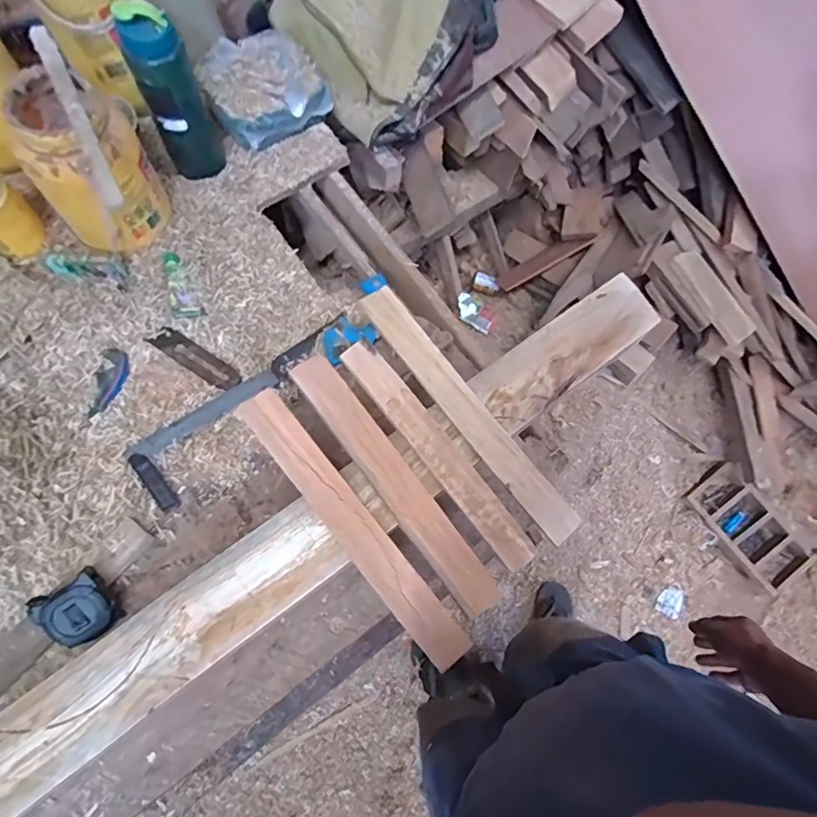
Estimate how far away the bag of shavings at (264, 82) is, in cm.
88.6
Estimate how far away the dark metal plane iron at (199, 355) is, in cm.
79.9
